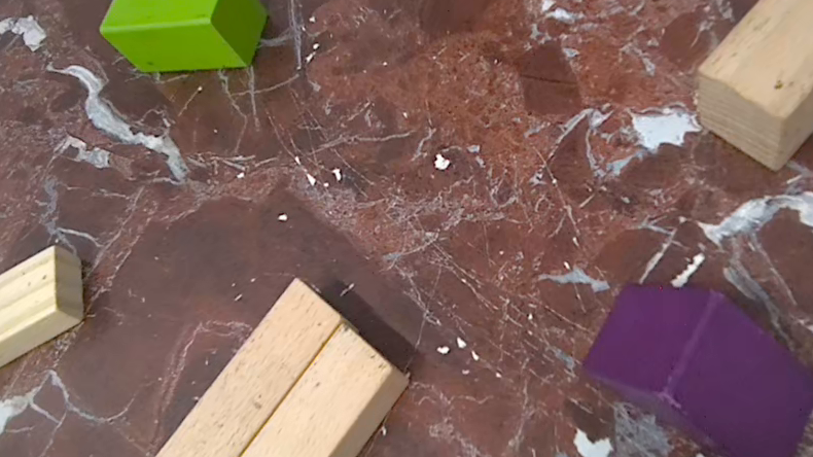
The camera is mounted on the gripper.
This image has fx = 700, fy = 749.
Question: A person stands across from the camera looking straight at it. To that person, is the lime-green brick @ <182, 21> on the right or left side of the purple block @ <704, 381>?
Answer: right

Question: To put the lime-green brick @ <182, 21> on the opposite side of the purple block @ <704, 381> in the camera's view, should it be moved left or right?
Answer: right

